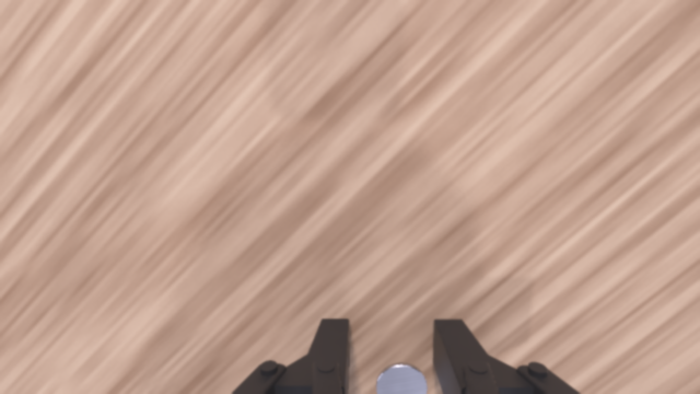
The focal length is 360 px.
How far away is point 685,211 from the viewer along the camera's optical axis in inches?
4.58

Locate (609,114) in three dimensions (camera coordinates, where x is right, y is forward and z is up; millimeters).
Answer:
(80, 112, 25)

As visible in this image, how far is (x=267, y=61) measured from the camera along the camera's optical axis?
112 mm

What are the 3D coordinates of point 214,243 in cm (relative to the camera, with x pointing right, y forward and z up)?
(-4.6, 12.4, -1.6)

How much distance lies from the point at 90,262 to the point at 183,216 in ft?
0.125

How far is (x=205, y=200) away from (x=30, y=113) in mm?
62

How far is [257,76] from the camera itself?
0.372 ft

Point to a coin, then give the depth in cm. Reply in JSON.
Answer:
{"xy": [401, 380], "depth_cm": 12.8}

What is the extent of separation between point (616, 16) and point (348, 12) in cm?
7.9

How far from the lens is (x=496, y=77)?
11.1cm

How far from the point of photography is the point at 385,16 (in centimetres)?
10.9

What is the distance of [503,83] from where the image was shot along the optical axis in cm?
11.1

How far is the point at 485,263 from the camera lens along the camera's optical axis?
12.2cm

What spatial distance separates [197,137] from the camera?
0.118m

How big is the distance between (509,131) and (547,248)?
4.1 cm
